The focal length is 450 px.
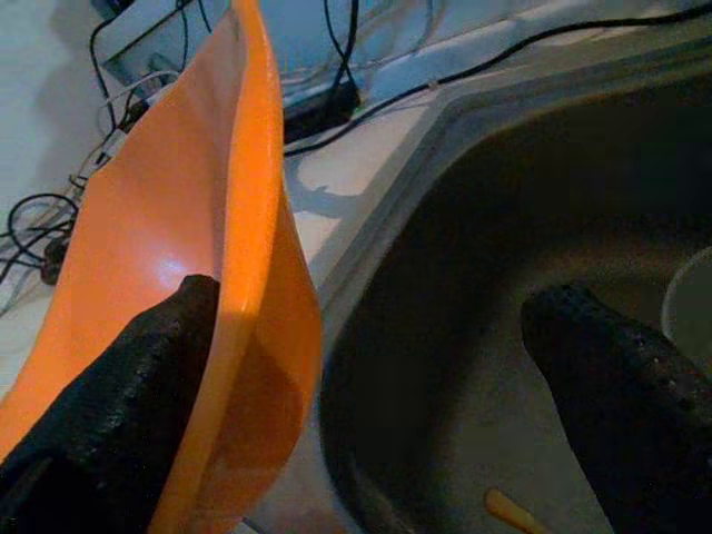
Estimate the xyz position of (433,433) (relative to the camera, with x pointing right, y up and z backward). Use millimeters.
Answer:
(65, -142, -367)

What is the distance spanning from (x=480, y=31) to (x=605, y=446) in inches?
18.20

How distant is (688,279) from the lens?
0.995 ft

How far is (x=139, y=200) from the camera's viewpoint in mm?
181

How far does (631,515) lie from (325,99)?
0.543 m

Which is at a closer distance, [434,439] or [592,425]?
[592,425]

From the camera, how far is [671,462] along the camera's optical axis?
0.061m

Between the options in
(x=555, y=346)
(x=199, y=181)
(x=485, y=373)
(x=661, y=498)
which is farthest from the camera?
(x=485, y=373)

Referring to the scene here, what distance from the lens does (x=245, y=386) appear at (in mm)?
69

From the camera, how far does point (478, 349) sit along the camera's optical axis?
413mm

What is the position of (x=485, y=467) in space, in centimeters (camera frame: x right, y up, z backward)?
(10.5, -16.6, -35.6)

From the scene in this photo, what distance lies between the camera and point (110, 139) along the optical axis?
672 millimetres

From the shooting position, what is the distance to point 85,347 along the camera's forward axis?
18.4 centimetres

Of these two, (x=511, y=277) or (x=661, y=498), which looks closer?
(x=661, y=498)

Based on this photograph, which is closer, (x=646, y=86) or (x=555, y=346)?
(x=555, y=346)

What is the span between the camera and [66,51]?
72.6 centimetres

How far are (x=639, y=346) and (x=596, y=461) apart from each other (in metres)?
0.023

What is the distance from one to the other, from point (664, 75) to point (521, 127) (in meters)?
0.102

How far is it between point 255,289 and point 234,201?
1.6 centimetres

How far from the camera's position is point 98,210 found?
0.190 metres

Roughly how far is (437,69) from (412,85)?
36 millimetres

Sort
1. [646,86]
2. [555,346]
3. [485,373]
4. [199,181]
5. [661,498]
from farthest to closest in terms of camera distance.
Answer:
[485,373] → [646,86] → [199,181] → [555,346] → [661,498]

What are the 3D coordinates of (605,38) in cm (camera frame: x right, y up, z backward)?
(21.6, 19.2, -37.9)
